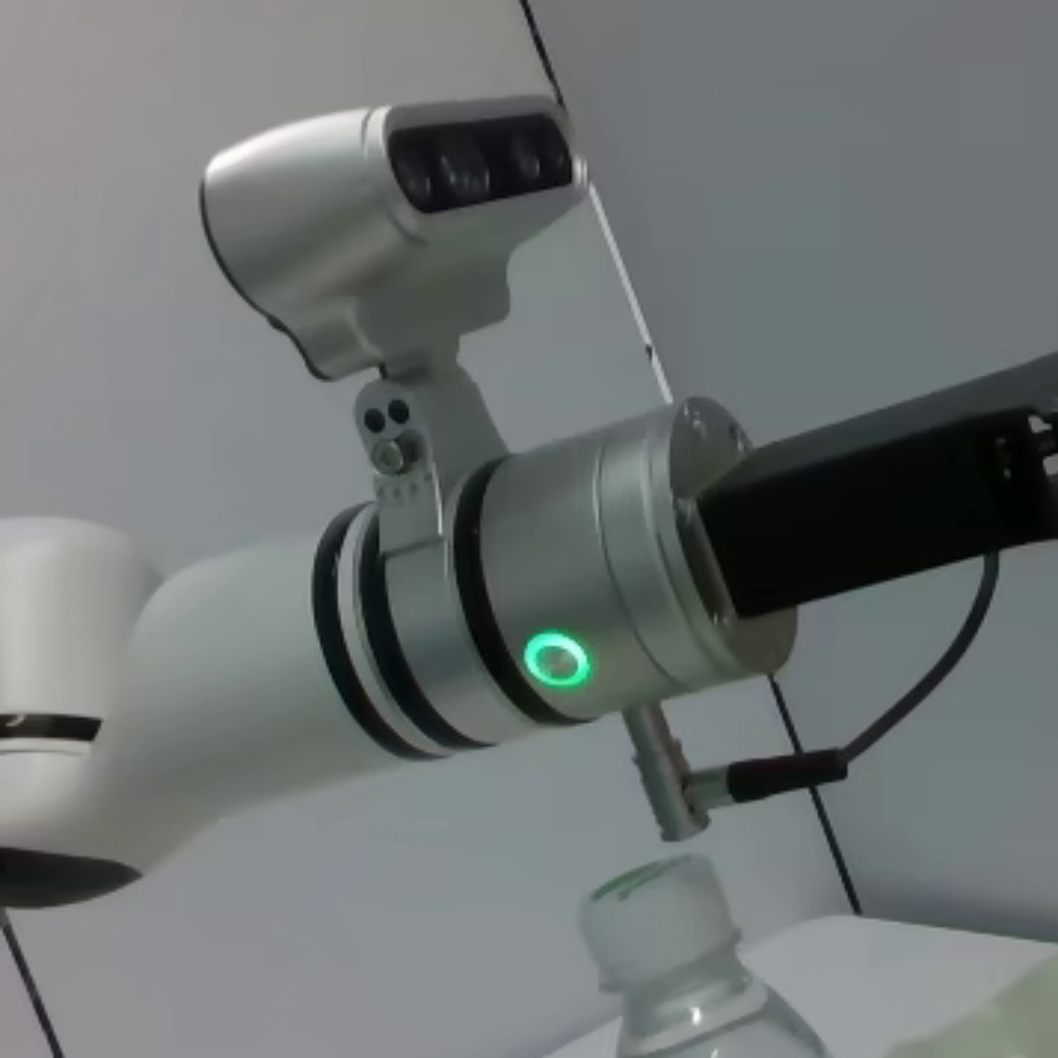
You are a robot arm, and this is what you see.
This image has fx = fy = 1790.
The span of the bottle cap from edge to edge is 3 centimeters.
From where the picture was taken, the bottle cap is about 38 centimeters away.
